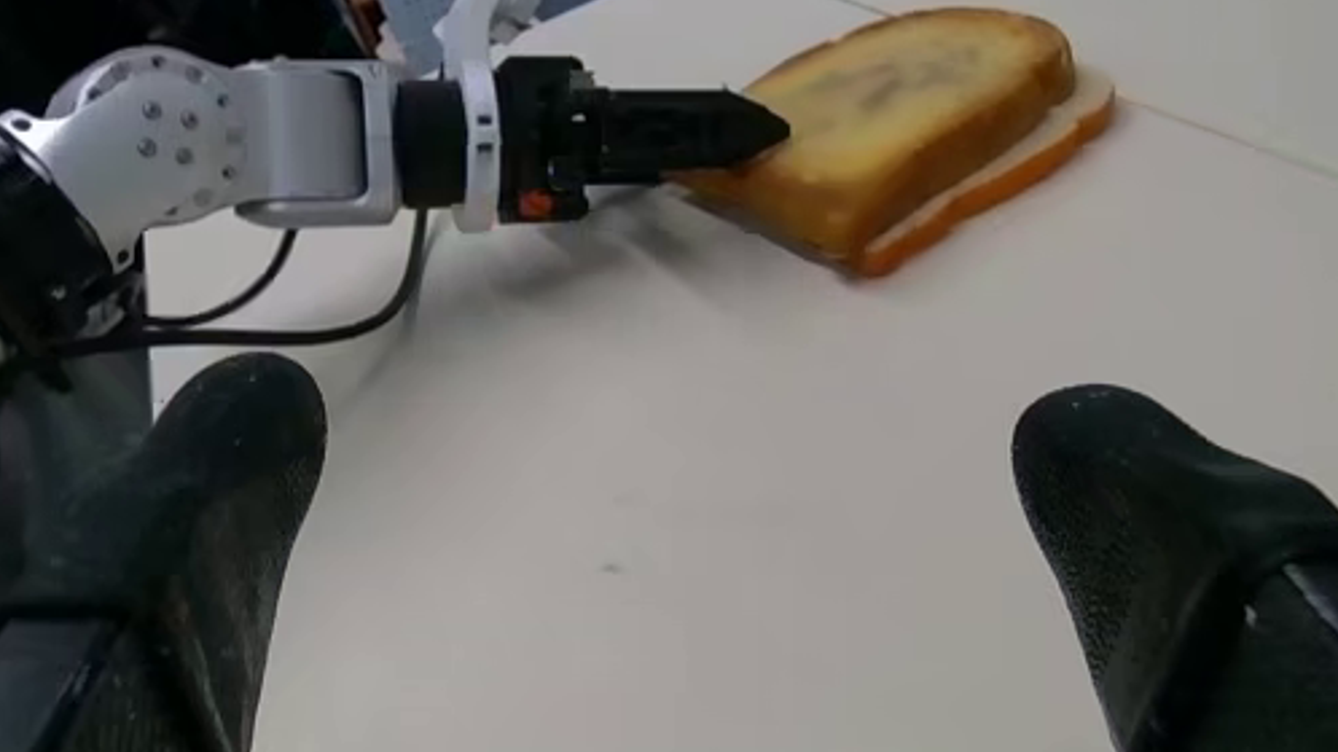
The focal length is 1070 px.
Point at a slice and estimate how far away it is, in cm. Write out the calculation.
Pixel: (904, 111)
Edge pixels: (753, 217), (1059, 32)
Size in the image = sqrt((1059 - 753)^2 + (217 - 32)^2) = 358 px
Physical size ≈ 13.3 cm
Distance from the camera = focal length * physical size / size in the image = 1070 * 13.3 / 358 = 39.8 cm
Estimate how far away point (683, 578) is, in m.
0.28
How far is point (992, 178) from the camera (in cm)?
36.7
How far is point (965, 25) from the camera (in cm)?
42.3
